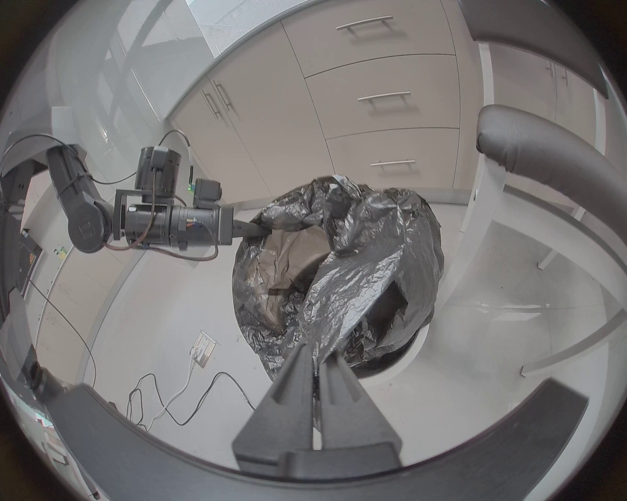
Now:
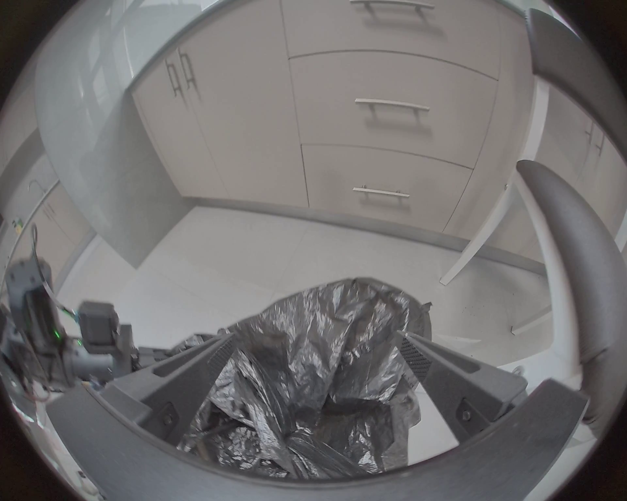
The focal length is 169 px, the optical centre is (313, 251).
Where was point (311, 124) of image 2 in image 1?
[330, 122]
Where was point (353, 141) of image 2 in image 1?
[363, 128]
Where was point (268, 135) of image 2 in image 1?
[299, 137]
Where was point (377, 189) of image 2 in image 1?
[390, 162]
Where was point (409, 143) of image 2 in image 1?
[404, 121]
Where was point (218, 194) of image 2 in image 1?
[261, 194]
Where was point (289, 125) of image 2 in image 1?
[314, 127]
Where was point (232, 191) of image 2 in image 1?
[273, 188]
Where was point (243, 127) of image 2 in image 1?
[278, 134]
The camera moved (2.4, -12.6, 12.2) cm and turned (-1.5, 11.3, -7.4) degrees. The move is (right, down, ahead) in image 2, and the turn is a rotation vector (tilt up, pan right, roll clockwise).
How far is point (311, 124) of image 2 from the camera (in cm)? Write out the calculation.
Same point in image 1: (330, 122)
Lens distortion: too large to triangulate
Depth by eye: about 36.1 cm
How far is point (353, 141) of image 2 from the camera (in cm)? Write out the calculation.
Same point in image 1: (363, 128)
Lens distortion: too large to triangulate
Depth by eye: about 36.4 cm
